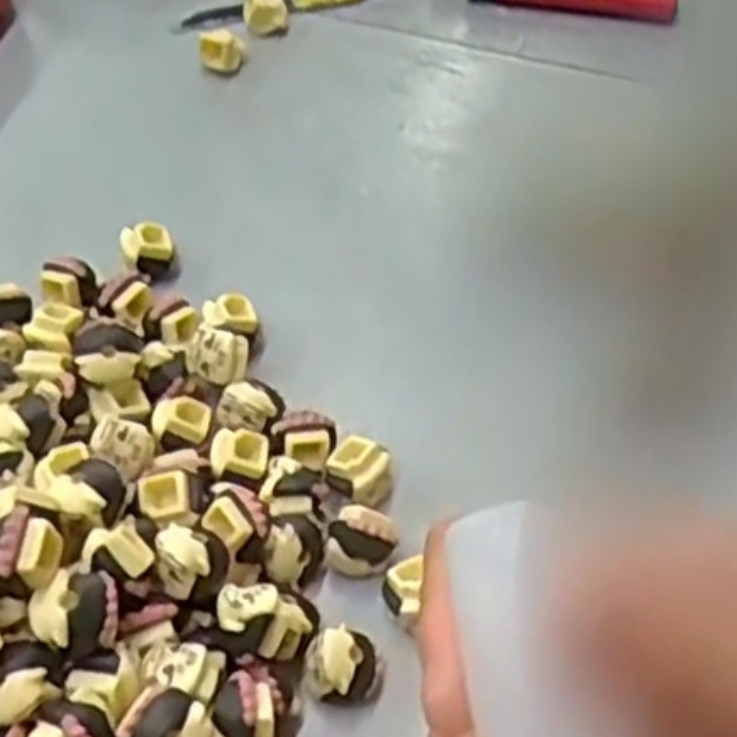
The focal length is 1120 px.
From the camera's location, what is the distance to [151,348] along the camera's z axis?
0.301 meters

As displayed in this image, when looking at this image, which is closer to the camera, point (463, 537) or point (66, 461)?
point (463, 537)

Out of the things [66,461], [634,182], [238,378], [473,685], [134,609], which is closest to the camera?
[473,685]

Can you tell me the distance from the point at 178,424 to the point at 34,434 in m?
0.035

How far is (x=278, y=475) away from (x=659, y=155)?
204mm

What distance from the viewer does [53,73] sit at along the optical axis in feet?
1.317

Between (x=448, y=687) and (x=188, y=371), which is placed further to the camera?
(x=188, y=371)

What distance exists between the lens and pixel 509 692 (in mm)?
177

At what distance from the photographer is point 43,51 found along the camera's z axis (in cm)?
40.7

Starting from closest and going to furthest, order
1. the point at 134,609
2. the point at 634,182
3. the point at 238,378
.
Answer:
1. the point at 134,609
2. the point at 238,378
3. the point at 634,182

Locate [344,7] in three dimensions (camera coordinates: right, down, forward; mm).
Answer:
(-9, -136, 419)

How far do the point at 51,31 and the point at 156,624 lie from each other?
0.254 meters

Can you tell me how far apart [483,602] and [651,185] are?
249 millimetres

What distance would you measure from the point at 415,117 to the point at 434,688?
0.239 metres

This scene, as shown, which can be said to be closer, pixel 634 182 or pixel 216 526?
pixel 216 526

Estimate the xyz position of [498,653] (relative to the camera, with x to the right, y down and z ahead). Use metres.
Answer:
(0.021, 0.045, 0.179)

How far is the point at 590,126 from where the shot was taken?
396mm

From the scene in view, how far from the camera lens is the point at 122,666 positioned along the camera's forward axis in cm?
22.8

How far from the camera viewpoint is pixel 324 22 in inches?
16.29

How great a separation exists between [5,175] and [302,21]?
12.0cm

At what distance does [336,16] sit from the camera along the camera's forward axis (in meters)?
0.416

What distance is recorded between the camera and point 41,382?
0.963ft

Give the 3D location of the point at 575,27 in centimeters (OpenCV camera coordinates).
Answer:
(7.8, -12.8, 41.4)
